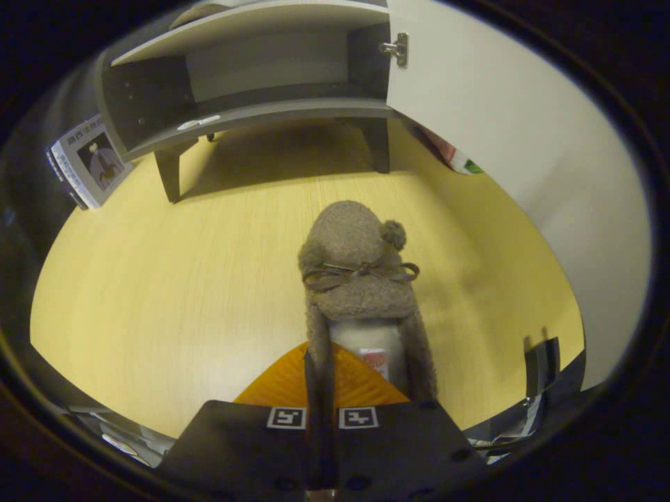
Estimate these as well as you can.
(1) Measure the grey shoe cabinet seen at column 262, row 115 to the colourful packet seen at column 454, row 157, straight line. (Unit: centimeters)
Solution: 34.7
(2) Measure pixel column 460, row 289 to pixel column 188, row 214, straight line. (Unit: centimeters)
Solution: 37.0
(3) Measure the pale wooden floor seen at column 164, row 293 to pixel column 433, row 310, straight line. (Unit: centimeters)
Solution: 29.6
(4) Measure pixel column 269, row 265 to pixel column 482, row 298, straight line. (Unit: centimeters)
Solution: 25.6
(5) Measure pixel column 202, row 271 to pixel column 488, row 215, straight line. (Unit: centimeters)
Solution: 43.1
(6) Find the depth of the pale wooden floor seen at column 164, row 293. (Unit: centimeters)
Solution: 20.0
